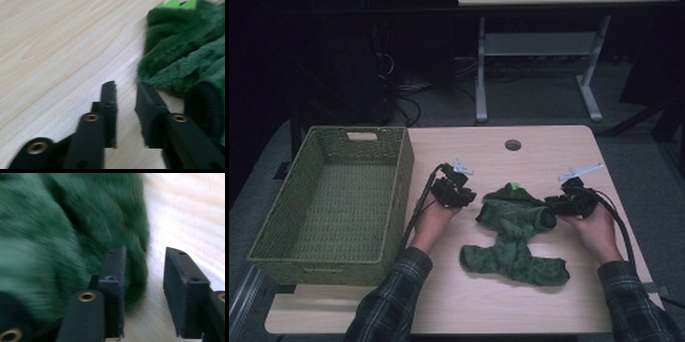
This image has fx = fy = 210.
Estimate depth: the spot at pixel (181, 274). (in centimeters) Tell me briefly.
About 7.6 cm.
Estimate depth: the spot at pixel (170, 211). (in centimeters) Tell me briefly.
About 14.4 cm.
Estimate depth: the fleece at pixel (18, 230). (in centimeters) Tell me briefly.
About 10.2 cm.
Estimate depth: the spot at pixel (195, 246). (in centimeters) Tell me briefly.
About 13.0 cm.
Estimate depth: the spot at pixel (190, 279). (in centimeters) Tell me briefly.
About 7.2 cm.
